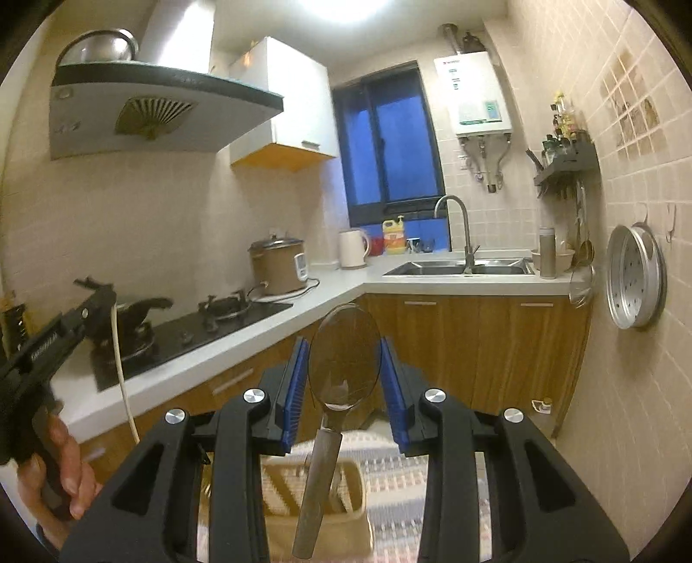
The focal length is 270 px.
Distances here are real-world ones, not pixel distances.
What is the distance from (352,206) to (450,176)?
29.31 inches

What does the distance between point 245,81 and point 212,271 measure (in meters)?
1.03

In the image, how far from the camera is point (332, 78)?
164.2 centimetres

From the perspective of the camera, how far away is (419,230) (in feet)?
5.46

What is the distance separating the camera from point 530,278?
2.855 ft

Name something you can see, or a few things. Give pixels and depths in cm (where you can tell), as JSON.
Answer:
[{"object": "rug", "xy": [403, 510]}, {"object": "organizer box", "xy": [328, 535]}, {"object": "holder", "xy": [355, 499], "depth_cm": 17.5}, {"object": "window", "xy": [389, 150]}, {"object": "bench", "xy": [328, 294], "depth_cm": 107.0}, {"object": "clear spoon", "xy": [341, 367]}]

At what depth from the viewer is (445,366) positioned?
43.40 inches

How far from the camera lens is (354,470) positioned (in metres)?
0.21

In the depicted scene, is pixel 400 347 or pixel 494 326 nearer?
pixel 494 326

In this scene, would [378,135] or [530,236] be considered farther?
[378,135]

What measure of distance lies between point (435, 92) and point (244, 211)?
1381mm

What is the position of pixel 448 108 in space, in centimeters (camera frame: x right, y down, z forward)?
(57.8, -97.5, 118.8)

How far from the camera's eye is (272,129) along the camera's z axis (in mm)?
1041

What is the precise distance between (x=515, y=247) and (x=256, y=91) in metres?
1.51

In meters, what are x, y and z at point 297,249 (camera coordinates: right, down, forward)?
(-0.217, -0.148, 1.192)

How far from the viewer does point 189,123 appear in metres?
0.78

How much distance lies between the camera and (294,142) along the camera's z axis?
1167mm

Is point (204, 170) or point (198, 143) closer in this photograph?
point (198, 143)
